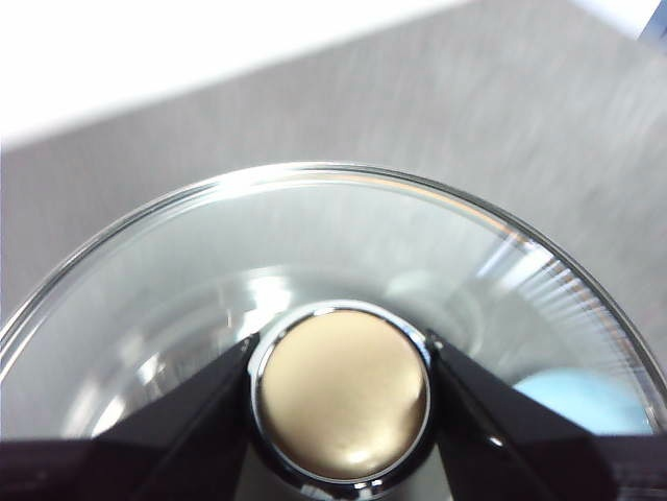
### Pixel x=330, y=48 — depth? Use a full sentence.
From where the picture was taken, pixel x=330, y=48 is about 68.8cm away.

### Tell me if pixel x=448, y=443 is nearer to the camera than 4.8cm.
no

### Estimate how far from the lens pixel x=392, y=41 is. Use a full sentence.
In camera coordinates, pixel x=392, y=41 has a depth of 71.4cm.

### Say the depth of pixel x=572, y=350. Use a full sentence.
As far as I can tell, pixel x=572, y=350 is 17.0cm from the camera.

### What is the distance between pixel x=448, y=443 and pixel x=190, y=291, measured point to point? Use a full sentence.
A straight line from pixel x=448, y=443 to pixel x=190, y=291 would be 11.9cm long.

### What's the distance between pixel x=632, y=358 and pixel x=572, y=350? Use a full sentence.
The distance separating pixel x=632, y=358 and pixel x=572, y=350 is roughly 2.1cm.

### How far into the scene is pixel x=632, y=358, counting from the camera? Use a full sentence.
As far as I can tell, pixel x=632, y=358 is 15.2cm from the camera.

